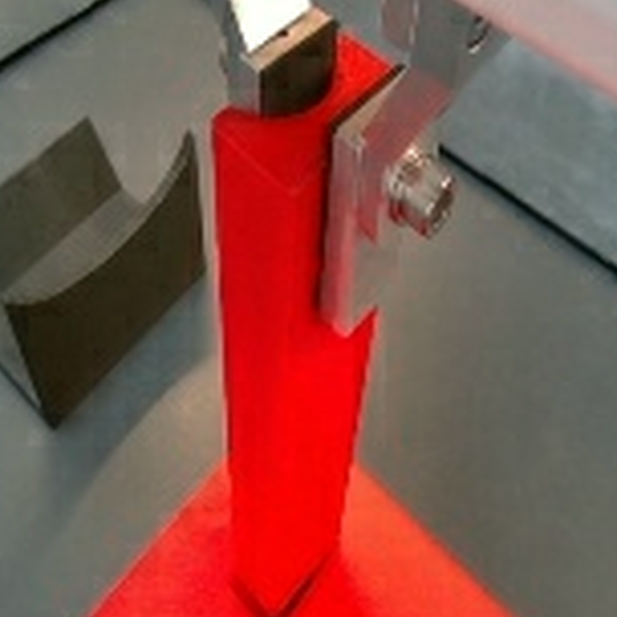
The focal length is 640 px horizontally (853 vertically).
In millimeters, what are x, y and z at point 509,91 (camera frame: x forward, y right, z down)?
(435, 132, -106)

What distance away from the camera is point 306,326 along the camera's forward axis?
14.7 centimetres

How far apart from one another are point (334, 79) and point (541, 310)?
0.947 ft

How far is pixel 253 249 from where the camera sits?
13.5cm

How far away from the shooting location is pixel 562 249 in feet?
1.365

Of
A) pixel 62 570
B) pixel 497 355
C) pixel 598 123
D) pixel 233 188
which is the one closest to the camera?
pixel 233 188

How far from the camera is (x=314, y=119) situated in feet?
0.429

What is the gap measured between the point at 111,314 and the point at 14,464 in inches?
3.01

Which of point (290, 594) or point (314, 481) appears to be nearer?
point (314, 481)

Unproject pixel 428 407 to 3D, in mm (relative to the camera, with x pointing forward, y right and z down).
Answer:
(348, 65, 41)

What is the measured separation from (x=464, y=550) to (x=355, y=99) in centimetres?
22.0

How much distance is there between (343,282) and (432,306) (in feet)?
0.851

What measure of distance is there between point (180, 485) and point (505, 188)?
0.860ft

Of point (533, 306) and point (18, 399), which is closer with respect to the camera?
point (18, 399)

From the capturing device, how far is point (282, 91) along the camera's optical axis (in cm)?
12.7

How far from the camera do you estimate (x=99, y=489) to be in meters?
0.311

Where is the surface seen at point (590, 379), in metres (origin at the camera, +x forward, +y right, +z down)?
(0.364, 0.159, 0.031)

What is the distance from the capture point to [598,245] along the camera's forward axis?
1.344 feet

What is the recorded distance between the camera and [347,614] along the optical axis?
0.776 feet

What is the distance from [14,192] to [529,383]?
306 mm

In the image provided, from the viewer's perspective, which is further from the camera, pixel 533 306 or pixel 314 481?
pixel 533 306

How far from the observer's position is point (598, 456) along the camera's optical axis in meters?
0.339

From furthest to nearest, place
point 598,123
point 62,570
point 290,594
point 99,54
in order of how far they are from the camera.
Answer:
point 99,54 → point 598,123 → point 62,570 → point 290,594
